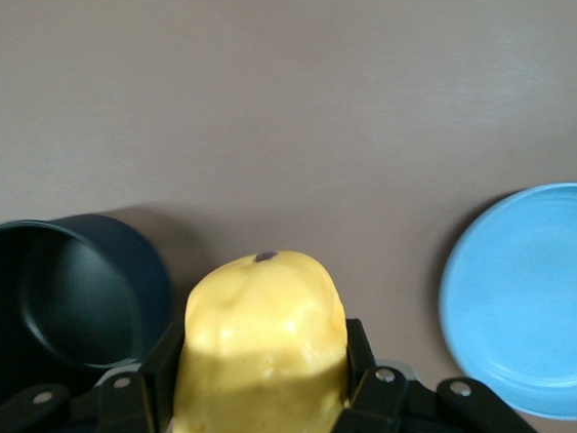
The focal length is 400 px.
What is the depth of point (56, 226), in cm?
29.4
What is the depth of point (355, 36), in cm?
34.8
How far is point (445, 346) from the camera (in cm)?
35.9
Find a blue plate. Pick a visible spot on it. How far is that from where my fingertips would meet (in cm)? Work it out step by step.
Where the fingertips would meet: at (265, 337), depth ≈ 16.4 cm
Blue plate: at (529, 292), depth ≈ 34.1 cm
Ahead = object depth − fingertip depth = 34.1 − 16.4 = 17.7 cm
Right of the fingertips ≈ 21.7 cm
Down from the fingertips ≈ 2.7 cm
Straight-line distance = √(ahead² + right² + down²) = √(17.7² + 21.7² + 2.7²) = 28.1 cm
